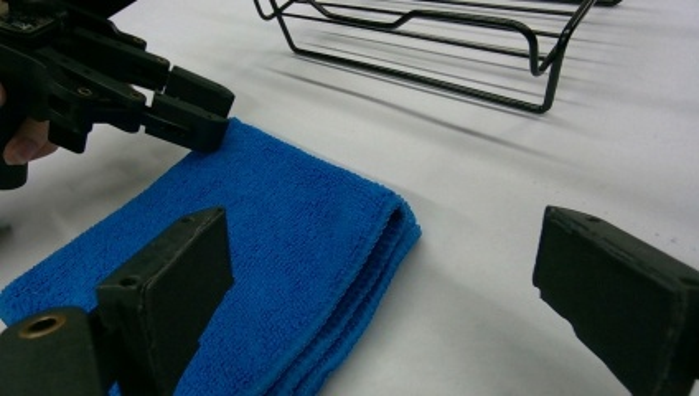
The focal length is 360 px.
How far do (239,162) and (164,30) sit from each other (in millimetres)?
305

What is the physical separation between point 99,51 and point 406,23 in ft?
0.672

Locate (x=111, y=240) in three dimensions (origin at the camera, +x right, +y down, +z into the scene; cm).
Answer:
(-12.5, 2.2, 18.8)

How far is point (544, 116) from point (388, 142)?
0.081 m

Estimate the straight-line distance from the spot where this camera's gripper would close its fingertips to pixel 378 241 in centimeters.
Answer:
4.2

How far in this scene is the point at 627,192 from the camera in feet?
0.483

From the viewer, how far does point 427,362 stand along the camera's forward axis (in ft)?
0.422

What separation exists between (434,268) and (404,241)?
1.6 centimetres

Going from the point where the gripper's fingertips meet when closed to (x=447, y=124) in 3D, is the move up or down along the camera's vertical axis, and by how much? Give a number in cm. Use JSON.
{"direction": "up", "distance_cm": 4.7}

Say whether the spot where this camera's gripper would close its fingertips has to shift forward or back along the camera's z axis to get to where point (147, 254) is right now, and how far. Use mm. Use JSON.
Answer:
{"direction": "back", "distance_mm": 41}

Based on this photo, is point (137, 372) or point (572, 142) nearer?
point (137, 372)

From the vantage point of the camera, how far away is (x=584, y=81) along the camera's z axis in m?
0.190

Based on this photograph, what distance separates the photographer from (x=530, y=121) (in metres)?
0.184

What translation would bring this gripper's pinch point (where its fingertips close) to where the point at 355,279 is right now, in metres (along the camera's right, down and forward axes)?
(-0.006, 0.027, 0.033)

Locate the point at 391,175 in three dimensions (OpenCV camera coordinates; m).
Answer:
(0.022, -0.011, 0.186)

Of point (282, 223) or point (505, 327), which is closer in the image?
point (505, 327)

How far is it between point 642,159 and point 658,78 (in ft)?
0.186

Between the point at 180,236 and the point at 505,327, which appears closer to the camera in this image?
the point at 180,236

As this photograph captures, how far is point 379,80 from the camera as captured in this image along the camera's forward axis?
23.9 centimetres

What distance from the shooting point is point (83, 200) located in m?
0.246

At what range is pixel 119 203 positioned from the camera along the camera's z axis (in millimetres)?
233

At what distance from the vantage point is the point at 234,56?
1.038ft

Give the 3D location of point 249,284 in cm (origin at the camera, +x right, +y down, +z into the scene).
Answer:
(-4.3, 3.8, 15.6)

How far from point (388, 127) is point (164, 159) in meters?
0.158

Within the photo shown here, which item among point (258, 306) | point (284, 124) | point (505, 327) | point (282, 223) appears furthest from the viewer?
point (284, 124)

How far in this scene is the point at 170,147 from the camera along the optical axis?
25.6 centimetres

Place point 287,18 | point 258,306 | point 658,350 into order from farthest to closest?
point 287,18, point 258,306, point 658,350
